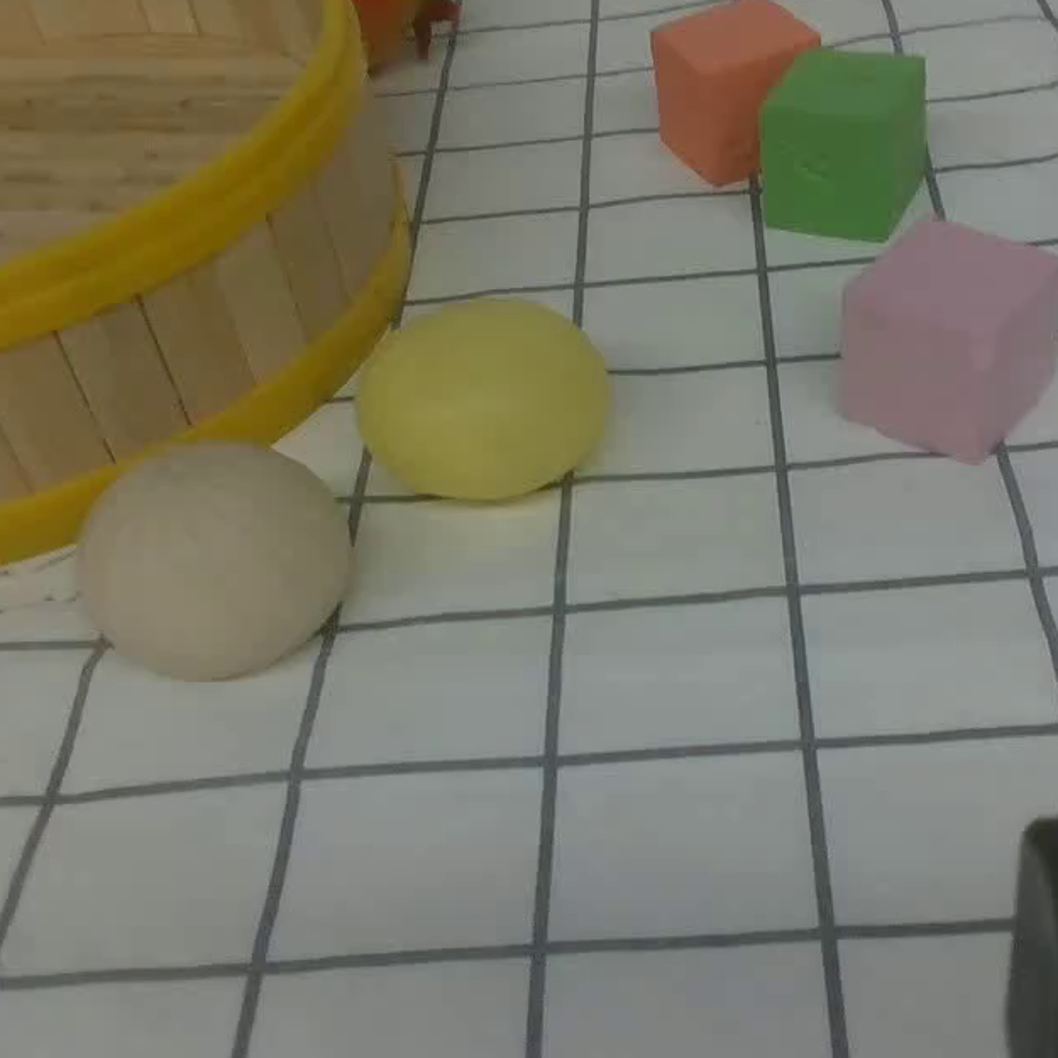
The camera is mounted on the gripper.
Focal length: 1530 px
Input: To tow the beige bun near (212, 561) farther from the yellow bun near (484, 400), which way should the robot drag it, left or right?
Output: left
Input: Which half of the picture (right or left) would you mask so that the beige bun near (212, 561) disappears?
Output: left
